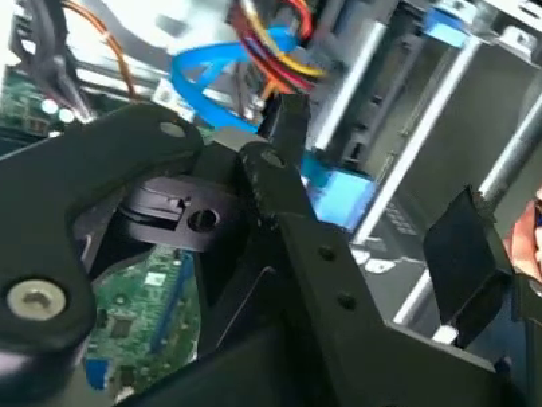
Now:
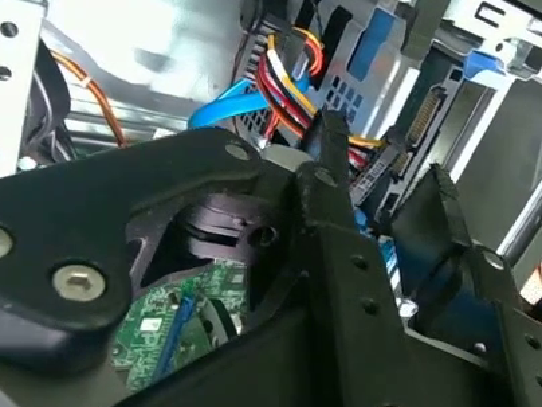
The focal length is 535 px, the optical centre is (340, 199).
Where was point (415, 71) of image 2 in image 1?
[381, 26]
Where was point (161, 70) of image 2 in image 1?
[178, 35]
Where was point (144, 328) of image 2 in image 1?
[148, 282]
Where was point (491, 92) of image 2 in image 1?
[455, 51]
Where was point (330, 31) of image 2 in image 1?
out of view
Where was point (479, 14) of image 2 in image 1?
out of view
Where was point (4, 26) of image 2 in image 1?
out of view
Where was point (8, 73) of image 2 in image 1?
out of view
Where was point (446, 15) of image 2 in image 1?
out of view
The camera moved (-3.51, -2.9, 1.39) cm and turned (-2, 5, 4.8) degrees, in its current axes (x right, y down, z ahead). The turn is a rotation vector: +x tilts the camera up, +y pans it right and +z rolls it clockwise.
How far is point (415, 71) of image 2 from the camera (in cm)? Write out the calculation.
In image 1: (381, 26)
Lens distortion: small
With the camera's turn undone = (381, 26) rotated by (2, -5, -4.8) degrees = (319, 5)
Shift in x = 319 - 415 = -96 px
Pixels from centre = 319 - 340 = -21 px
Depth = (focal length * move right - pixels from centre * move ahead) / shift = (535 * (-3.51) - (-21) * 1.39) / (-96) = (-1877.85 - (-29.19)) / (-96) = -1848.66 / (-96) = 19.3 cm
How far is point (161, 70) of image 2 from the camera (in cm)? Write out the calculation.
In image 1: (178, 35)
Lens distortion: small
With the camera's turn undone = (178, 35) rotated by (2, -5, -4.8) degrees = (109, 25)
Shift in x = 109 - 161 = -52 px
Pixels from centre = 109 - 340 = -231 px
Depth = (focal length * move right - pixels from centre * move ahead) / shift = (535 * (-3.51) - (-231) * 1.39) / (-52) = (-1877.85 - (-321.09)) / (-52) = -1556.76 / (-52) = 29.9 cm
